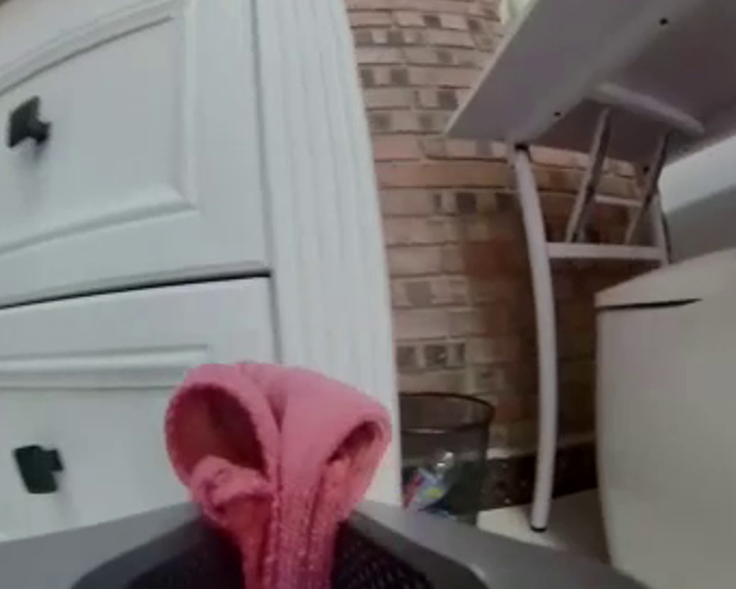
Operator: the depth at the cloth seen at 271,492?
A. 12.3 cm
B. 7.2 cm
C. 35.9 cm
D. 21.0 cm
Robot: B
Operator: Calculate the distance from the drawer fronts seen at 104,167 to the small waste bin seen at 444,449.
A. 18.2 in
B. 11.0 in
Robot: A
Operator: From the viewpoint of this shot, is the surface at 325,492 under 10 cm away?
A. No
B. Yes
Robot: B
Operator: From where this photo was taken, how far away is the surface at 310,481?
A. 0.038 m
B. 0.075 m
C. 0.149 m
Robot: B
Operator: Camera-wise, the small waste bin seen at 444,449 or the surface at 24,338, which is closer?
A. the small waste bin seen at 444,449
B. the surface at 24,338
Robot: B
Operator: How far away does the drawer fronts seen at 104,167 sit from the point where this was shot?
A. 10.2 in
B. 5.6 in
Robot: B
